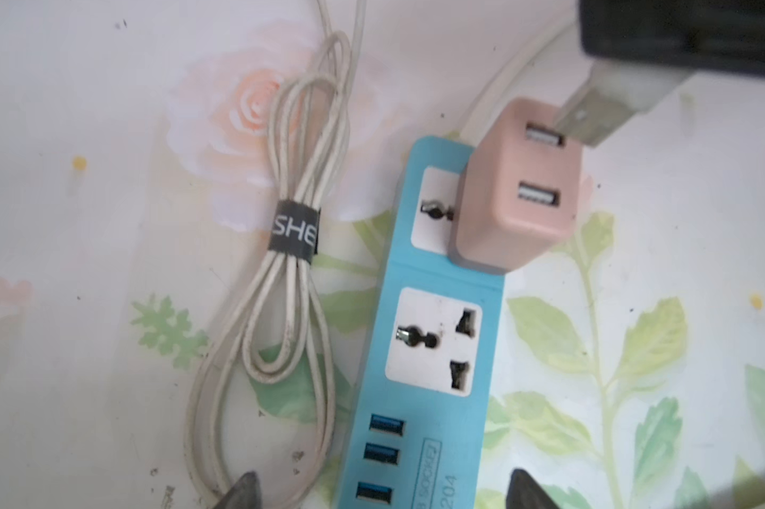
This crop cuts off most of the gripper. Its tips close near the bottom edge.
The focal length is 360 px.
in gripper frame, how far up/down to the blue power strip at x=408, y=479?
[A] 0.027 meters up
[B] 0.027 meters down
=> [B] 0.027 meters down
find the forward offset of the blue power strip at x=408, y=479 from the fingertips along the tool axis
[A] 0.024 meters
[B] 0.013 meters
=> [A] 0.024 meters
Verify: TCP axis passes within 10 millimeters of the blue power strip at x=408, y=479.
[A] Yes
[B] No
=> [B] No
